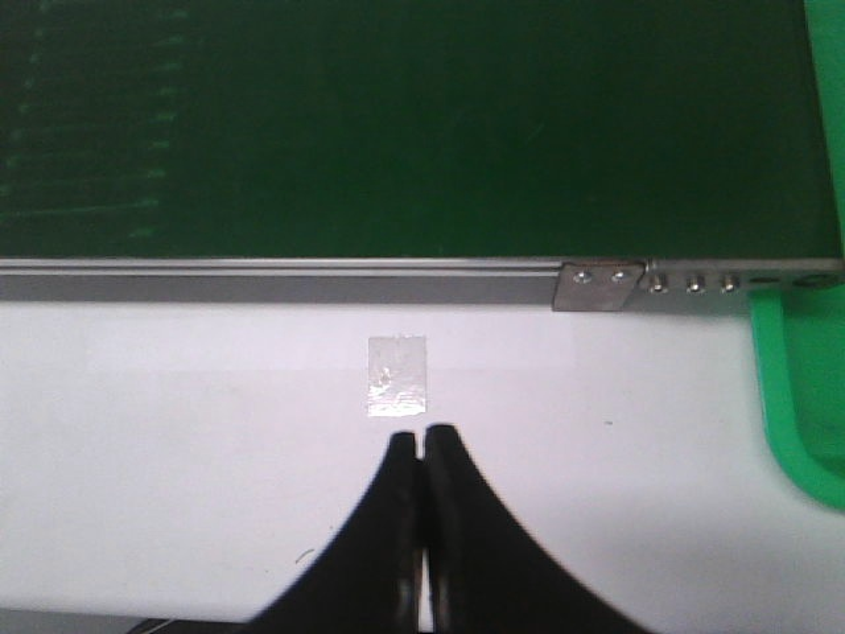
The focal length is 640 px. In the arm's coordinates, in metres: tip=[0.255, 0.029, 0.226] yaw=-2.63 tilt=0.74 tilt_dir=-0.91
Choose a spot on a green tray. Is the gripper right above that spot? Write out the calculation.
Green tray: at (799, 324)
Where the gripper would land: (489, 524)
Offset right in the picture ~ 0.155 m
Offset up in the picture ~ 0.085 m
Picture right, in the arm's axes = (cos(yaw), sin(yaw)) = (cos(-2.63), sin(-2.63)) = (-0.872, -0.490)
Picture up, in the arm's axes = (-sin(yaw), cos(yaw)) = (0.490, -0.872)
Move = offset right * picture right + offset up * picture up = 0.155 * (-0.872, -0.490) + 0.085 * (0.490, -0.872) = (-0.094, -0.150) m
New position = tip + move = (0.255, 0.029) + (-0.094, -0.150) = (0.161, -0.121) m
Distance to move = sqrt((-0.094)**2 + (-0.150)**2) = 0.177 m
Lined up (within 0.02 m)? 0.177 >= 0.02, so no
